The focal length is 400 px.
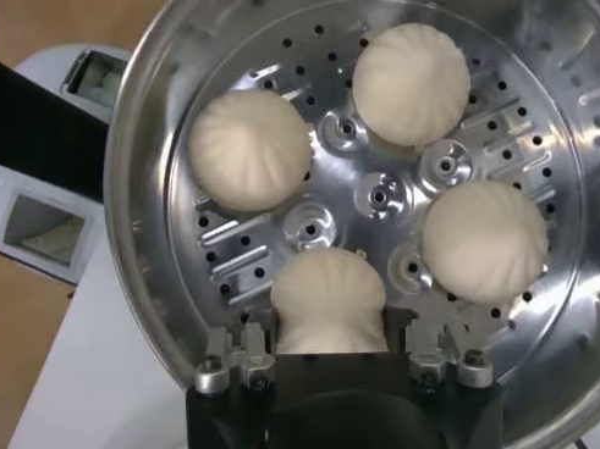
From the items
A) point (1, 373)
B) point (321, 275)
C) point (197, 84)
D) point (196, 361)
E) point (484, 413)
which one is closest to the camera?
point (484, 413)

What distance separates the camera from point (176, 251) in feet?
0.843

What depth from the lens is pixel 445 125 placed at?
25.3cm

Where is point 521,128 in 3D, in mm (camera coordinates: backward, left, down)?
(-274, -155, -67)

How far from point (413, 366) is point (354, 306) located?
0.080 meters

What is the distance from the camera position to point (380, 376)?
142 mm

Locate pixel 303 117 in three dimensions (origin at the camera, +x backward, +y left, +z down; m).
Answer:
(-0.279, -0.003, -0.074)

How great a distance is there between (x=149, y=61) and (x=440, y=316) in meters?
0.227

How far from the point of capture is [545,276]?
0.252 m

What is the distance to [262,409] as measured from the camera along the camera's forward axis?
13.1 centimetres

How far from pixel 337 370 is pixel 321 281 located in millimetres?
84

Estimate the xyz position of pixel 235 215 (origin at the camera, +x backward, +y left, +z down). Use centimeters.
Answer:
(-27.1, 4.3, -0.6)

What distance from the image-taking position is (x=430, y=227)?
0.240 metres

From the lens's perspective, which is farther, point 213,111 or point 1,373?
point 1,373

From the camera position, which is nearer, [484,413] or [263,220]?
[484,413]

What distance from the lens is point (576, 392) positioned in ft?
0.602

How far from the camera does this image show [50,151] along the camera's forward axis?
0.796m

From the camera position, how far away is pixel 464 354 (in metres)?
0.150

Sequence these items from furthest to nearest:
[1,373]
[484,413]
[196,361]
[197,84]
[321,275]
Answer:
[1,373] → [197,84] → [321,275] → [196,361] → [484,413]

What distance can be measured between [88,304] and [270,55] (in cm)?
30.7

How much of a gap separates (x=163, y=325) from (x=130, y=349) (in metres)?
0.246

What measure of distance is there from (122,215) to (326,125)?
0.477ft

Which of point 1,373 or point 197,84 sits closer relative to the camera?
point 197,84
